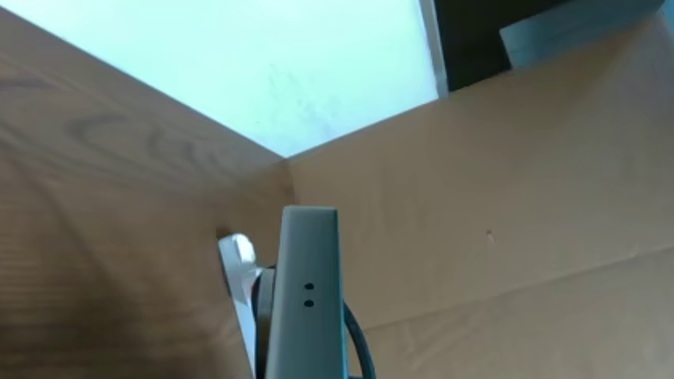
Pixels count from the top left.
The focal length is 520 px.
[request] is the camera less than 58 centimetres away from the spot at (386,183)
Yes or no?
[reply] No
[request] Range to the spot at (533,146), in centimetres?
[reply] 103.3 centimetres
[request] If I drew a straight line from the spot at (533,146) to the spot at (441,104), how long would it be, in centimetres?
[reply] 19.9 centimetres
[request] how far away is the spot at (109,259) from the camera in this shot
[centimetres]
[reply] 48.7 centimetres
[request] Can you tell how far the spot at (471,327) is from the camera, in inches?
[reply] 40.4 inches
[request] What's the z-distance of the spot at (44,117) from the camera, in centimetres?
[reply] 47.2 centimetres
